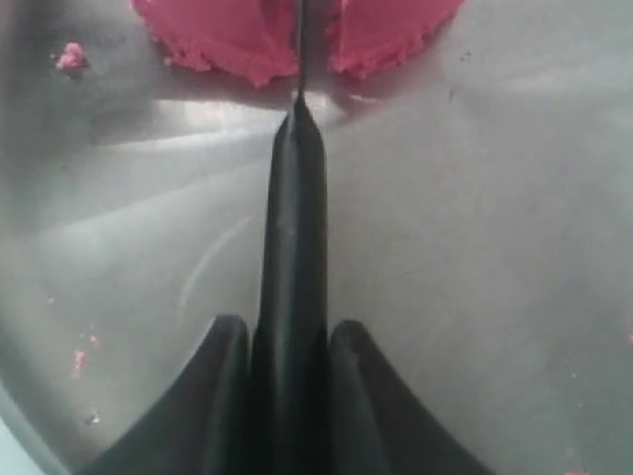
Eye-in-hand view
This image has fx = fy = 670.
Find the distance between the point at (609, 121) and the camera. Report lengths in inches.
6.8
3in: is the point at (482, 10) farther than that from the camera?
yes
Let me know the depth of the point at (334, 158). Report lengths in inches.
6.6
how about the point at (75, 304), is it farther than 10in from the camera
no
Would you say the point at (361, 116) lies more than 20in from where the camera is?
no
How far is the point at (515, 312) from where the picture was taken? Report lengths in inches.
6.3
